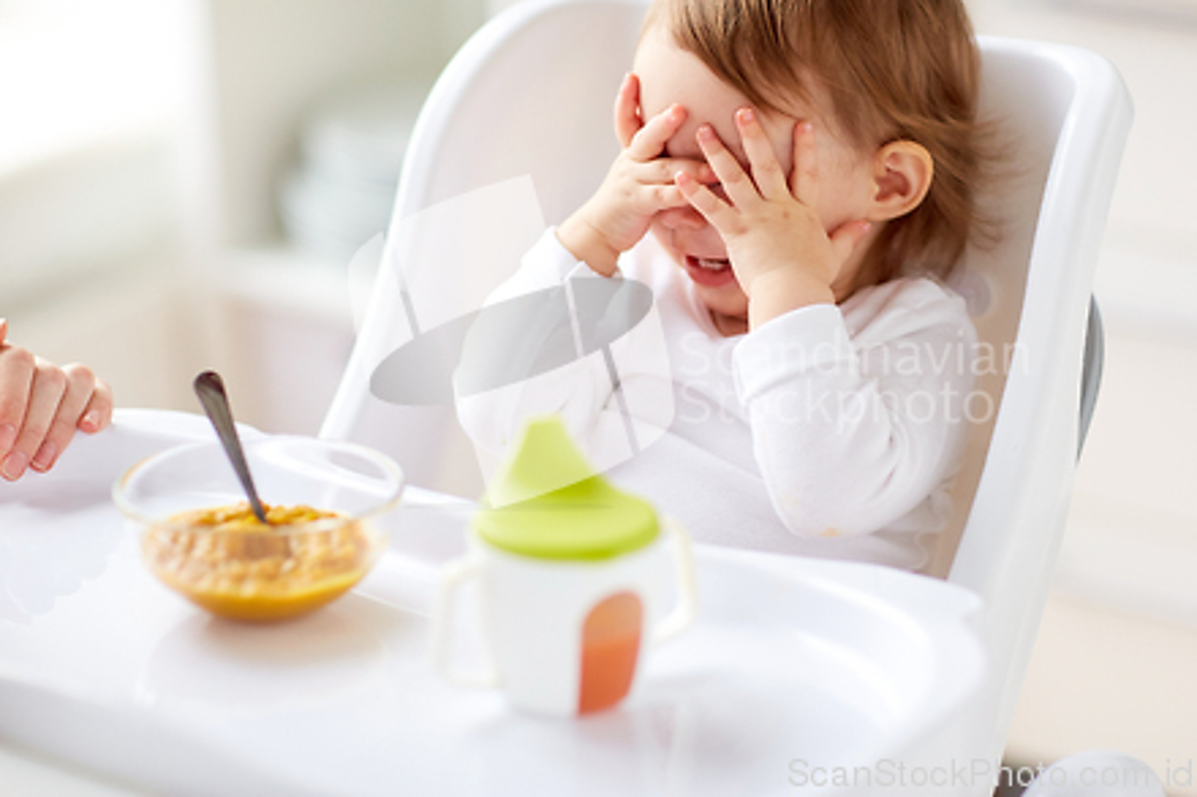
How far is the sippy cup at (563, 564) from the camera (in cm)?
140.0
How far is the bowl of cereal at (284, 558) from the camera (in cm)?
149.0
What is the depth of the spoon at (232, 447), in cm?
155.2
